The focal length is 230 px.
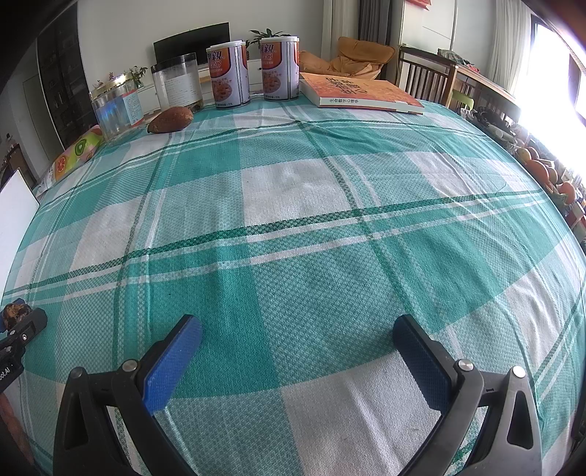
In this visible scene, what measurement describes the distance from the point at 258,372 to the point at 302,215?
0.105m

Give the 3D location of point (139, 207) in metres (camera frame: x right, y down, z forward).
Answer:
(-0.144, -0.041, 0.167)

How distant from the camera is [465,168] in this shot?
0.690ft

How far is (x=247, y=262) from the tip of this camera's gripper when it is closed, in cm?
4.3

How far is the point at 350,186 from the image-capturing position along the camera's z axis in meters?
0.176

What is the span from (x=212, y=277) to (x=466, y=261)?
0.575 feet

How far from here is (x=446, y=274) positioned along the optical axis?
0.416ft

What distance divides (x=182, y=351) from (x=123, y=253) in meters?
0.105

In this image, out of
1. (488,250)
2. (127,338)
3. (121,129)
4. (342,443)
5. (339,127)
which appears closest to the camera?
(342,443)

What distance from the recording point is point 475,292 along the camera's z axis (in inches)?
4.64

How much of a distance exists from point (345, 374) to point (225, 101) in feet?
1.300

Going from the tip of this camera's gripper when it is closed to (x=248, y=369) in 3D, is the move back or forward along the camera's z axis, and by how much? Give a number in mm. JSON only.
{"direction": "back", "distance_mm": 32}

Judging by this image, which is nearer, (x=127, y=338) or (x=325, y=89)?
(x=127, y=338)

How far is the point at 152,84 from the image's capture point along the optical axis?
1.605m

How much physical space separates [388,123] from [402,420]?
338mm

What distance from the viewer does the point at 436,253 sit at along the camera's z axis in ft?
0.450

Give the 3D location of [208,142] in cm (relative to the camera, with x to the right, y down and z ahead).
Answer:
(-10.4, -12.9, 23.0)

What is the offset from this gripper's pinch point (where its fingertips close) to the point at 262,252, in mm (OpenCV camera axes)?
(-22, -36, 9)

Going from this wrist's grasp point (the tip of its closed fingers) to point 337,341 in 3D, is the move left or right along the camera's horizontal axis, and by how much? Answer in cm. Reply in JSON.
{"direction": "right", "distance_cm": 1.9}

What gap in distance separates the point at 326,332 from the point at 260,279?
0.048 m

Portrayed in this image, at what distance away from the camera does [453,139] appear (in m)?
0.262

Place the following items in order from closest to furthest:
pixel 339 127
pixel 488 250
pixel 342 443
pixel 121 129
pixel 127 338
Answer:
pixel 342 443, pixel 127 338, pixel 488 250, pixel 339 127, pixel 121 129

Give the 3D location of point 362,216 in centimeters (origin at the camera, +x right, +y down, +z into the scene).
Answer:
(4.7, -2.5, 15.6)

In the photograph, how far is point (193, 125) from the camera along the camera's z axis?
27.2 cm

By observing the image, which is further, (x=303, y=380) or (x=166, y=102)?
(x=166, y=102)

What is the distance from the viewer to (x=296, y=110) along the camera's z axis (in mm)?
286

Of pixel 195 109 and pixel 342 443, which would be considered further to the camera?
pixel 195 109
